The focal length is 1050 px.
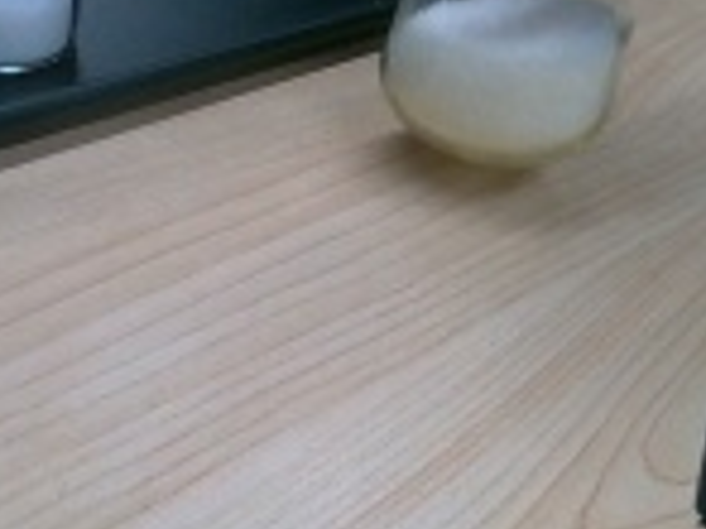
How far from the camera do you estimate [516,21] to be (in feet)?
0.963

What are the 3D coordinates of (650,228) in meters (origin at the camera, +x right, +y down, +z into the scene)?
(0.085, -0.011, 0.333)

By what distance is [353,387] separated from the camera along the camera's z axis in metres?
0.248

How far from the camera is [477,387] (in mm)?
257

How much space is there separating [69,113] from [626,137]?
189mm

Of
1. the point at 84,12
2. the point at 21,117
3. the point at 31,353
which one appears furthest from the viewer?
the point at 84,12

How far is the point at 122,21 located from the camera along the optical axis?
14.33 inches

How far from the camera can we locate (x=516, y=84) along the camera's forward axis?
0.300 metres

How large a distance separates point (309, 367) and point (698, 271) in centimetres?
12.8

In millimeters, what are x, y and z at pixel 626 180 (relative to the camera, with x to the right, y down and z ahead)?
(83, -27, 357)

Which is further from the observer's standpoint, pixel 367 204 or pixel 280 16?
pixel 280 16

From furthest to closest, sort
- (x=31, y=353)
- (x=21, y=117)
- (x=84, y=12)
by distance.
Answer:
(x=84, y=12) → (x=21, y=117) → (x=31, y=353)

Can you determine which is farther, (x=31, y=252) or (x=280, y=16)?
(x=280, y=16)

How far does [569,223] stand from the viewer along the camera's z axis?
32.8 cm

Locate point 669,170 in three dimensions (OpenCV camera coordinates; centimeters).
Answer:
(9.9, -3.0, 36.6)

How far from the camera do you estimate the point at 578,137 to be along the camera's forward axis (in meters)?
0.321

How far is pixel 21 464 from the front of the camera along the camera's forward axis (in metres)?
0.206

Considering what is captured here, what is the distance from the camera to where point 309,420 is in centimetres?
23.6

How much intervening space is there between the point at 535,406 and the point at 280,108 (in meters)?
0.144

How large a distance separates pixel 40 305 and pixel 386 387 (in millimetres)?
85

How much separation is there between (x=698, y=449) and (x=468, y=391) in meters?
0.051

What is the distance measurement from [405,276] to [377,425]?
0.059m

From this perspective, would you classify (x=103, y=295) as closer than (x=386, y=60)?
Yes
